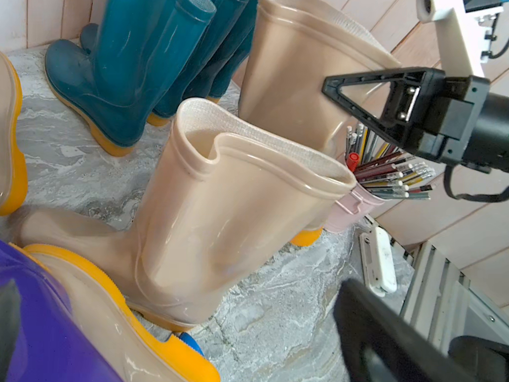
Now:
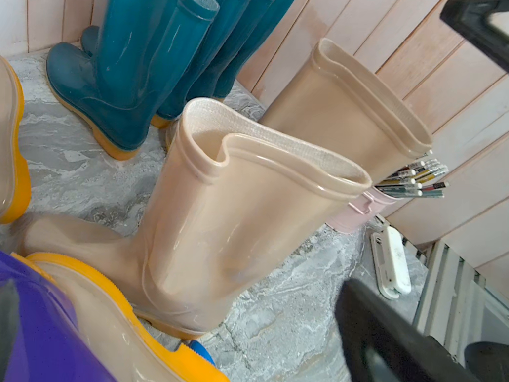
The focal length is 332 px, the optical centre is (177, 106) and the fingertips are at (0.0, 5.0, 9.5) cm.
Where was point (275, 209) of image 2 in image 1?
[264, 206]
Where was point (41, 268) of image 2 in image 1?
[37, 258]
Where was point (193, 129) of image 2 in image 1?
[186, 128]
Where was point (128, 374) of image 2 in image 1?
[120, 363]
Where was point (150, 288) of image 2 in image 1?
[142, 281]
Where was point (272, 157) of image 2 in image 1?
[262, 156]
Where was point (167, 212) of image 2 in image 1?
[159, 207]
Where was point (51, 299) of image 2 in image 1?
[47, 287]
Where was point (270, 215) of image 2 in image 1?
[260, 212]
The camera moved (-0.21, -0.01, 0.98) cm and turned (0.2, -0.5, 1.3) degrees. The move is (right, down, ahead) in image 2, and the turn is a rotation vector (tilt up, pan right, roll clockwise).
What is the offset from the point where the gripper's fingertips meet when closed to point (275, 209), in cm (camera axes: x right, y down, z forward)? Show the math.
In image 1: (264, 206)
Lens distortion: small
With the camera's turn undone = (264, 206) rotated by (-0.2, 0.5, -1.3) degrees = (269, 205)
Parallax in x = 269 - 275 = -6 px, too small to triangulate
Estimated depth ≈ 24.4 cm
Right of the camera ≈ 7.2 cm
Down from the camera ≈ 7.0 cm
From the fingertips = (right, down, depth) - fingertips = (7.2, 7.0, 24.4) - (0.0, 5.0, 9.5) = (7.2, 2.0, 14.9) cm
Between the fingers? no
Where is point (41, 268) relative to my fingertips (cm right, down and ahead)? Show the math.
In image 1: (37, 258)
Lens distortion: small
With the camera's turn undone = (37, 258) rotated by (-0.2, 0.5, -1.3) degrees = (44, 262)
Parallax in y = 262 - 268 = -6 px, too small to triangulate
Estimated depth ≈ 28.5 cm
Right of the camera ≈ -11.6 cm
Down from the camera ≈ 13.0 cm
From the fingertips = (right, down, depth) - fingertips = (-11.6, 13.0, 28.5) - (0.0, 5.0, 9.5) = (-11.6, 8.0, 19.0) cm
Between the fingers? no
